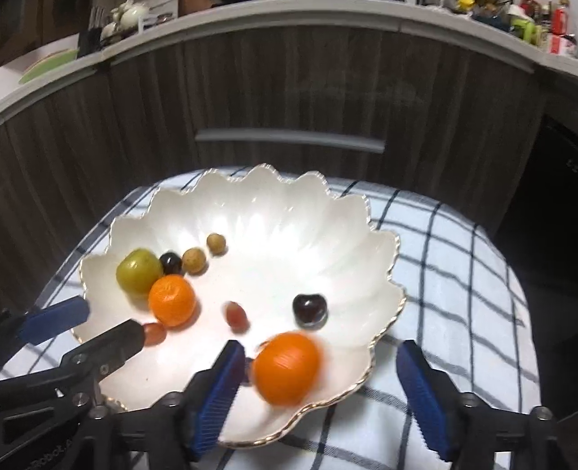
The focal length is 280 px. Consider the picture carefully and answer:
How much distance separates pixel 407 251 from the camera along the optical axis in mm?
292

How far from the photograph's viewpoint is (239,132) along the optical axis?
794mm

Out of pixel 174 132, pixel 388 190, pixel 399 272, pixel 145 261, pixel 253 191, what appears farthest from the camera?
pixel 174 132

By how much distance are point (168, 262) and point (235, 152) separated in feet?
2.117

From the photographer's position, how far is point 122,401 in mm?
130

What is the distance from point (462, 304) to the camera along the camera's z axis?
22.7cm

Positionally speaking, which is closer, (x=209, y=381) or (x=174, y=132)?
(x=209, y=381)

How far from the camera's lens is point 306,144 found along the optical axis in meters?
0.756

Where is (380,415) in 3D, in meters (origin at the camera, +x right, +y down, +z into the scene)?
(0.064, 0.130, 0.162)

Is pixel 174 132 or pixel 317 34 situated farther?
pixel 174 132

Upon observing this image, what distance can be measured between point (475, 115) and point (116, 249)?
773 millimetres

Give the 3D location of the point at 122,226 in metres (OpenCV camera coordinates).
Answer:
(-0.180, -0.014, 0.261)

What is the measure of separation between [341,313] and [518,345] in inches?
7.09

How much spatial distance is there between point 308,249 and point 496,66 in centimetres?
65.5

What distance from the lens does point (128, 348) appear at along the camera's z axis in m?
0.114

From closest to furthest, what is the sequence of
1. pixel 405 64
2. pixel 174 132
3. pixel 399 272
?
pixel 399 272
pixel 405 64
pixel 174 132

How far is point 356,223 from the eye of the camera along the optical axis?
0.836 ft

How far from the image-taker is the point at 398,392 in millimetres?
174

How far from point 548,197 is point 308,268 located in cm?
59.0

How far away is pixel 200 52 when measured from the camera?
0.646 meters

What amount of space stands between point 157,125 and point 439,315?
98.2 cm

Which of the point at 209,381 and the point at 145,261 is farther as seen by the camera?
the point at 145,261

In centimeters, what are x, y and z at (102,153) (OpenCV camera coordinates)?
(-71.1, -32.8, 84.5)
